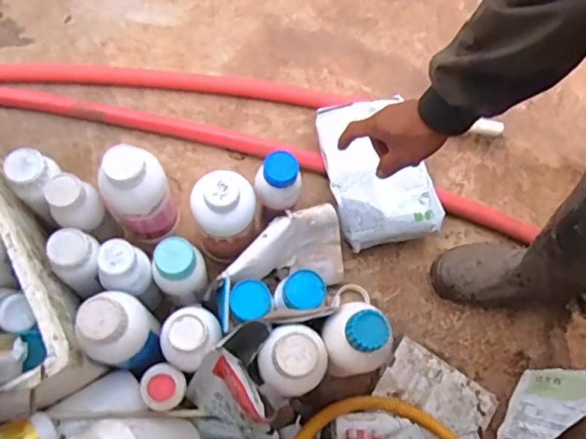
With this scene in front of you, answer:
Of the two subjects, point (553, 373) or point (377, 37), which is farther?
point (377, 37)

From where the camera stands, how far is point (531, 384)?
0.860m

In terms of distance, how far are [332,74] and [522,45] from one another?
63.1 centimetres

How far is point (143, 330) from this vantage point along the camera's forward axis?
70.3 cm

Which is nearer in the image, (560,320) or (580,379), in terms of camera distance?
(580,379)

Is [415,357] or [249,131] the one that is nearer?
[415,357]

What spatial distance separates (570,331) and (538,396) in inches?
4.71

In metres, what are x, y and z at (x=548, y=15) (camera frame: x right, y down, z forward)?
(0.184, -0.148, 0.398)

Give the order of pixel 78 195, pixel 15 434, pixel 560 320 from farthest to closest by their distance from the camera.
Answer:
pixel 560 320 → pixel 78 195 → pixel 15 434

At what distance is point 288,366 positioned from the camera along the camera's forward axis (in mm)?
630

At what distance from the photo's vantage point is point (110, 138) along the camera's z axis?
38.60 inches

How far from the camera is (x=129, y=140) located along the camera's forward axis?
0.983 meters

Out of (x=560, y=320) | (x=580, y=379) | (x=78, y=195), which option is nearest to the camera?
(x=78, y=195)

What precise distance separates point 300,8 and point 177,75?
274 mm

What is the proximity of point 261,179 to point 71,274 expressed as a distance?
29.1 cm

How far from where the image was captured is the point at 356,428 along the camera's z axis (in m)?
0.802

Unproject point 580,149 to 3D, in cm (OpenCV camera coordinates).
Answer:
(53.3, -13.0, 102.4)

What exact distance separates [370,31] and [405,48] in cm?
7.5

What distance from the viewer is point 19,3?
109.0 centimetres

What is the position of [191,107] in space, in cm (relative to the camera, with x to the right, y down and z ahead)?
(-18.4, -20.4, 100.2)

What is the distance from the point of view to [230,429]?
0.778 metres

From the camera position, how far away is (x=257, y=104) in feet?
3.304

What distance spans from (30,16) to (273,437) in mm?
911
